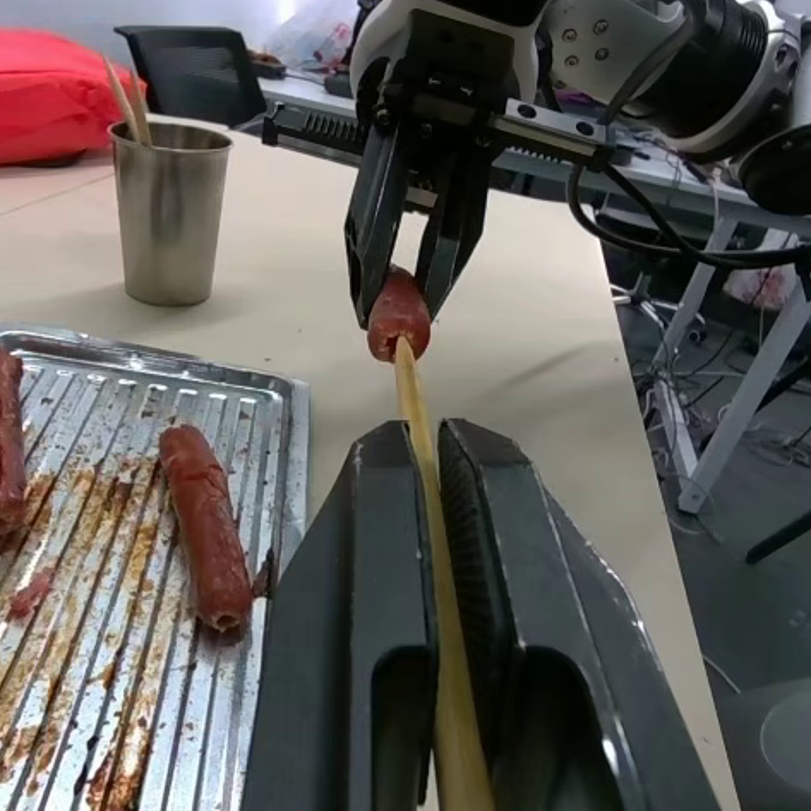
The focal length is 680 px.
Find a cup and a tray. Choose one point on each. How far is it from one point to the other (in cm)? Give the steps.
Cup: at (172, 213), depth ≈ 35.9 cm
Tray: at (276, 438), depth ≈ 28.0 cm
Difference in the image plane ≈ 13.4 cm
Depth difference = 35.9 - 28.0 = 7.9 cm
Total distance = √(difference in the image plane² + depth difference²) = √(13.4² + 7.9²) = 15.6 cm
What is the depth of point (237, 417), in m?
0.288
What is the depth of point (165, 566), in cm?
21.4
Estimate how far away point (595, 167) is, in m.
0.225
